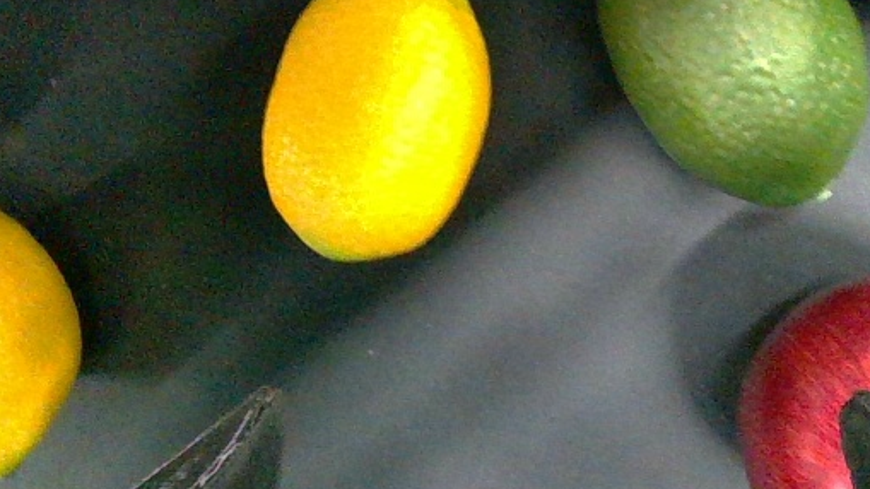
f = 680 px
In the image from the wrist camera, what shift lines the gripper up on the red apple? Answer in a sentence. The horizontal and vertical correction to target the red apple is 6.4 cm right and 4.3 cm down.
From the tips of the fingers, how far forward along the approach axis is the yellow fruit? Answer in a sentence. The forward offset of the yellow fruit from the gripper's fingertips along the gripper's pointing direction is 8.2 cm.
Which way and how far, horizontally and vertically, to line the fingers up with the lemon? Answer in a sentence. Relative to where the gripper currently aims, the lemon lies 3.8 cm left and 2.1 cm up.
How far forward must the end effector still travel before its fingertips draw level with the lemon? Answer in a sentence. In the pointing direction, the distance still to close between the jaws and the lemon is 8.5 cm.
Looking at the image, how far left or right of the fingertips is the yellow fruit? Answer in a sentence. The left/right gap between the gripper fingers and the yellow fruit measures 15.2 cm left.
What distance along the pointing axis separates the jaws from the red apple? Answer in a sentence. The red apple lies ahead of the gripper tips, along the gripper axis, by 4.0 cm.
